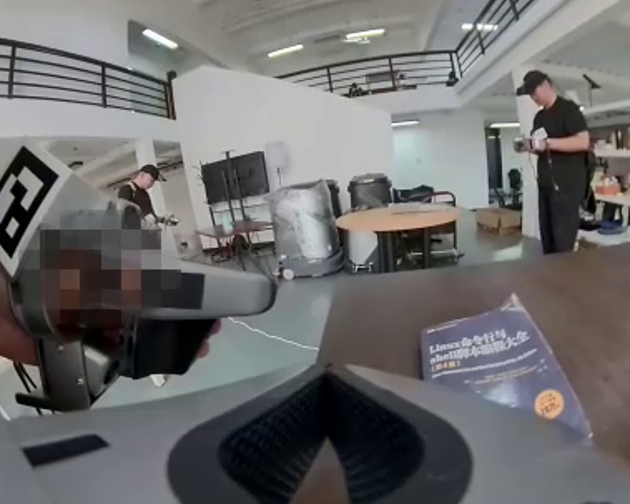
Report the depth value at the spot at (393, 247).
about 1.76 metres

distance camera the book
about 0.29 metres

